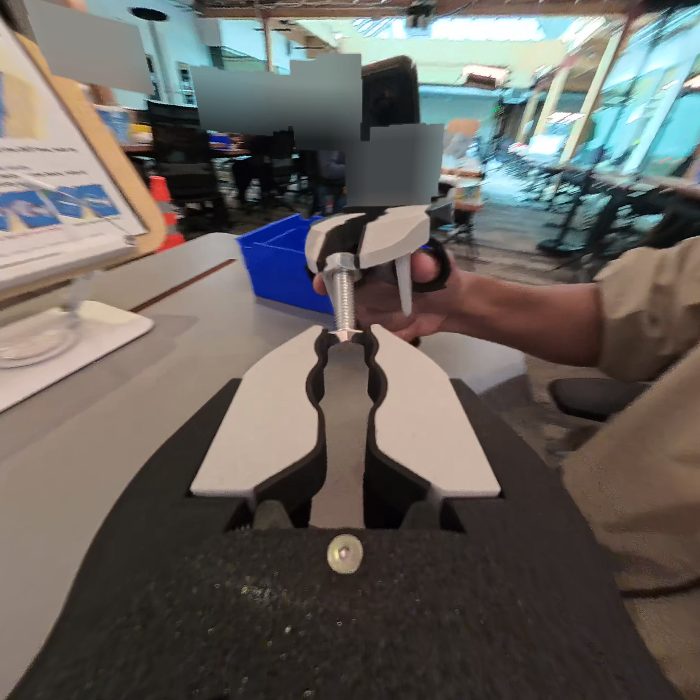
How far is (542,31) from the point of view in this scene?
488.5 centimetres

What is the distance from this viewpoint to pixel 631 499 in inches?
9.43

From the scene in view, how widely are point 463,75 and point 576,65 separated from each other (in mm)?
5047

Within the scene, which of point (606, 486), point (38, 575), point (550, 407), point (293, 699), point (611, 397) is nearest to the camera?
point (293, 699)

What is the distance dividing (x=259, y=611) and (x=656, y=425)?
1.096 feet

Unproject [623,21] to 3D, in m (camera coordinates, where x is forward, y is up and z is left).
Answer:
(4.416, 4.942, -4.109)

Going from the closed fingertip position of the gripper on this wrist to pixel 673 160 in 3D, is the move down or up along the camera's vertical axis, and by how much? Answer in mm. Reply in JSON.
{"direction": "up", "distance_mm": 2078}

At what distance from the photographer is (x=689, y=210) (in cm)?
164.2

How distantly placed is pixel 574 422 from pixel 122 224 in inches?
66.45

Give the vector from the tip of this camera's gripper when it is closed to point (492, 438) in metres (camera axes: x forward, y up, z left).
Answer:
(-0.069, -0.032, -0.037)

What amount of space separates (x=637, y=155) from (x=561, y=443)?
5.713 m

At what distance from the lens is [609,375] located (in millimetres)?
349

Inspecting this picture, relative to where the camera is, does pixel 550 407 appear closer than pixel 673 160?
Yes

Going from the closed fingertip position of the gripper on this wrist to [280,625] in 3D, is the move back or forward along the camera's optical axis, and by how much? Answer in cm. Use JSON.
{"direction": "back", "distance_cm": 10.2}

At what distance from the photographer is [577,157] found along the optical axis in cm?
478.6

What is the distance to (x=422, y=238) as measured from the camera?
15.5 centimetres

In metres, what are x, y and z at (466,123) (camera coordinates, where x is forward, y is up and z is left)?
(2.084, 1.605, -0.829)

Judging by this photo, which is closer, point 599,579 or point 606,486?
point 599,579

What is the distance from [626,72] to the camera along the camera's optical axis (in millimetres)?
4437

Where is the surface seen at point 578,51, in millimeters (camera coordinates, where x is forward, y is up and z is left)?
(4842, 4914, -3772)

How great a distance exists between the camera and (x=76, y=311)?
42.3 centimetres

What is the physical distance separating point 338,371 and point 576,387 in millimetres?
364

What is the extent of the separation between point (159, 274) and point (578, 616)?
70.0 centimetres

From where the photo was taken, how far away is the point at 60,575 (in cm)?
19.9

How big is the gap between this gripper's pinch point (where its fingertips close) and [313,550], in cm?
10.3

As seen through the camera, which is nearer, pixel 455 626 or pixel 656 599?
pixel 455 626

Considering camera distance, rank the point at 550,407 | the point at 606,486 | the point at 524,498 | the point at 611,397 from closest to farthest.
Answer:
the point at 524,498 → the point at 606,486 → the point at 611,397 → the point at 550,407
